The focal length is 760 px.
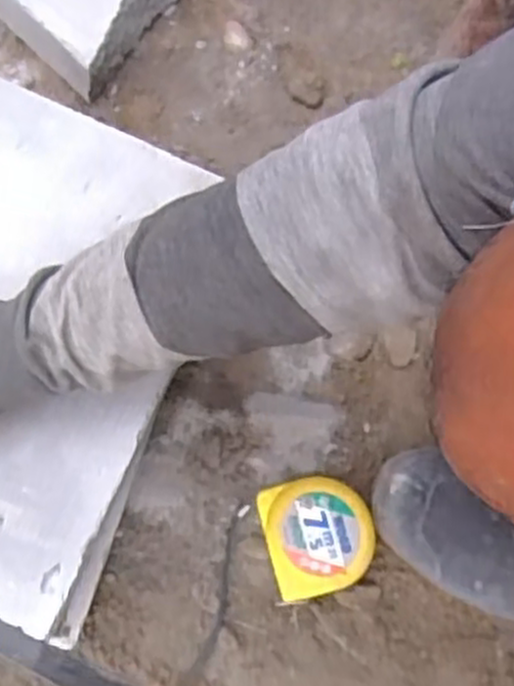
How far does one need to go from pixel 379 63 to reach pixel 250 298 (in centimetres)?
44.3

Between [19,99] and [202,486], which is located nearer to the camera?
[19,99]

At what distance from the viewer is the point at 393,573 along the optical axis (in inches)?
22.98

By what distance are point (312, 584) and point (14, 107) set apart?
378 millimetres

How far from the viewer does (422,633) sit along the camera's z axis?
1.882 ft

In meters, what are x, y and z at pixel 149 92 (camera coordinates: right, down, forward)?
(-0.095, -0.224, 0.650)

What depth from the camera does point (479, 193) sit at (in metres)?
0.265

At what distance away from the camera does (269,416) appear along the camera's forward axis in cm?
58.6

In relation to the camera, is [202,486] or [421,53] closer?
[202,486]

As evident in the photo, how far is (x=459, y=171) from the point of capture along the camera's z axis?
266mm

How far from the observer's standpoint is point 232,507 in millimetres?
573

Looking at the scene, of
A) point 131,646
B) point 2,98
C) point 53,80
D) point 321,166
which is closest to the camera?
point 321,166

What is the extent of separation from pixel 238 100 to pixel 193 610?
0.420m

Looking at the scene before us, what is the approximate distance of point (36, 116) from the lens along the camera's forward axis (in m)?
0.473

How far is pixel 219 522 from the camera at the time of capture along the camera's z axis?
570mm

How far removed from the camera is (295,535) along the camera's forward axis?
1.812ft

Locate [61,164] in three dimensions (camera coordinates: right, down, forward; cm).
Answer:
(-12.7, -11.5, 47.2)

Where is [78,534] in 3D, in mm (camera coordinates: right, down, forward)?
(-101, 105, 433)

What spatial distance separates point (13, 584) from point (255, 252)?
0.791 ft

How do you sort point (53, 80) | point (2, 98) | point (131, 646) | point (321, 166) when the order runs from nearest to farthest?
point (321, 166) → point (2, 98) → point (131, 646) → point (53, 80)

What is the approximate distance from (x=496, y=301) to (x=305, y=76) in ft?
1.706

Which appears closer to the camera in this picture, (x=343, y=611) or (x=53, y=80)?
(x=343, y=611)

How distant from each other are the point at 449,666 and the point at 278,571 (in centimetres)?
13.1
